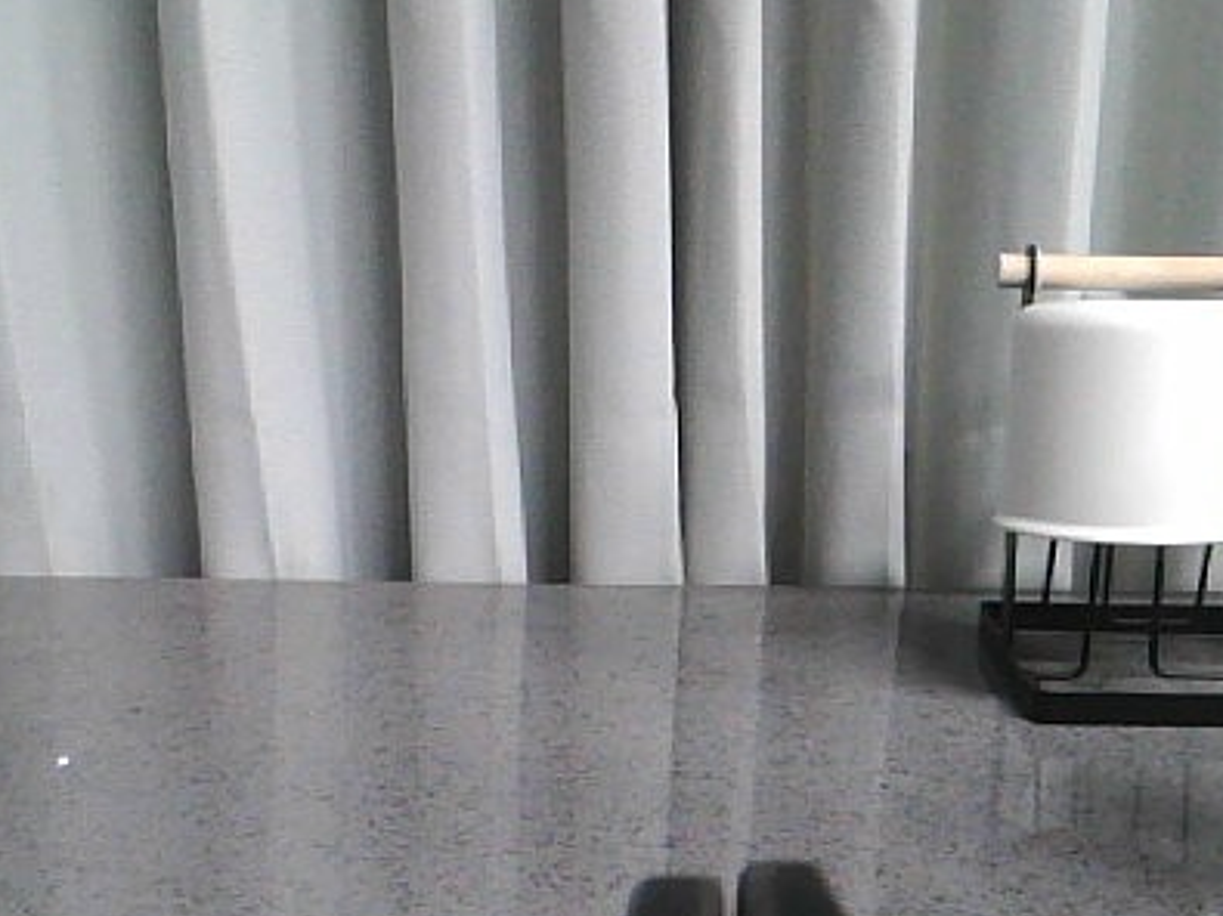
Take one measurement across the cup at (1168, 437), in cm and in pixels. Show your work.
Real span ≈ 8.7 cm
Opposite edges: (1168, 301), (1168, 543)
Span in pixels = 543 - 301 = 242 px
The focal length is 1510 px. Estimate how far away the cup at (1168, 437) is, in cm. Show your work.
Depth = focal length × real span / span in pixels = 1510 × 8.7 / 242 = 54.3 cm
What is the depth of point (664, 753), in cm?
55.8
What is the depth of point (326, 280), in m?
0.762
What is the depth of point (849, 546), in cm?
79.9
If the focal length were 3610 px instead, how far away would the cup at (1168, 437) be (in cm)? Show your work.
Depth = focal length × real span / span in pixels = 3610 × 8.7 / 242 = 129.8 cm
